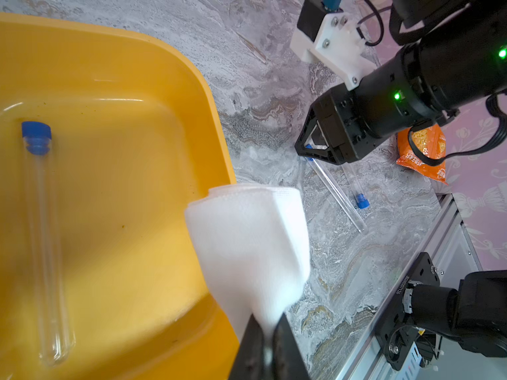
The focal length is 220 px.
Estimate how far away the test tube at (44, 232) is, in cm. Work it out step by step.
True span: about 16.2 cm
Opposite edges: (34, 121), (57, 363)
Span in pixels = sqrt((57 - 34)^2 + (363 - 121)^2) = 243 px
Depth = focal length * true span / span in pixels = 220 * 16.2 / 243 = 14.7 cm
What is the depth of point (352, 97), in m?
0.210
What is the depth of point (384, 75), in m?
0.183
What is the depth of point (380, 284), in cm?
35.4
